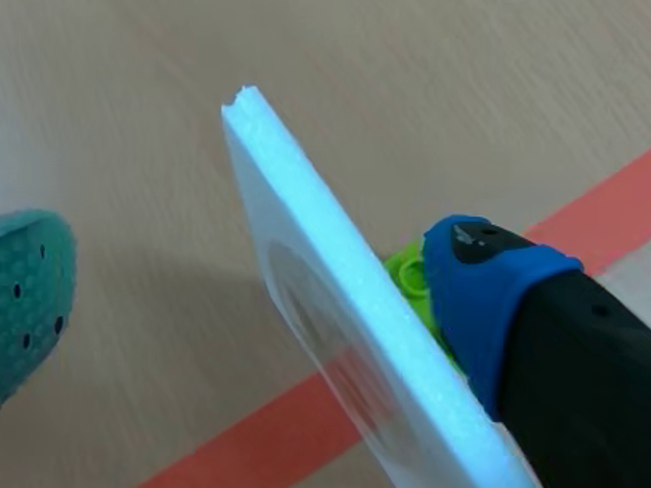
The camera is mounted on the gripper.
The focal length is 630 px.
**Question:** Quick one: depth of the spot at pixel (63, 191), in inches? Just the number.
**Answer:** 7.7

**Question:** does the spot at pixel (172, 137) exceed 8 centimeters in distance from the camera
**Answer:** yes

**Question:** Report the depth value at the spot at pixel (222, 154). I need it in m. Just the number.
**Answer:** 0.196

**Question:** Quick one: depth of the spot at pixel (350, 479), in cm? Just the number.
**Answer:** 16.7

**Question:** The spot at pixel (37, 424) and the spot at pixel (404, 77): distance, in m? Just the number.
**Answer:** 0.151

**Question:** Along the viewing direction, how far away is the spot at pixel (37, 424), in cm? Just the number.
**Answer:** 17.4

